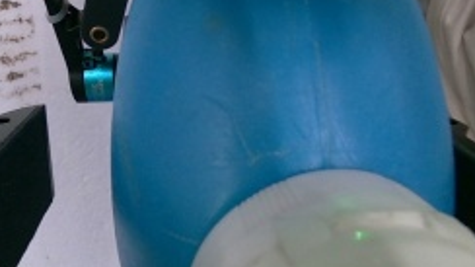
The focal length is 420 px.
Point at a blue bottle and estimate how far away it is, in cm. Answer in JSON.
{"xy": [277, 76], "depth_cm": 6.2}
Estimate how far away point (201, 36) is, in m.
0.065
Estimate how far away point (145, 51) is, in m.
0.070
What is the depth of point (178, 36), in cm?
6.6
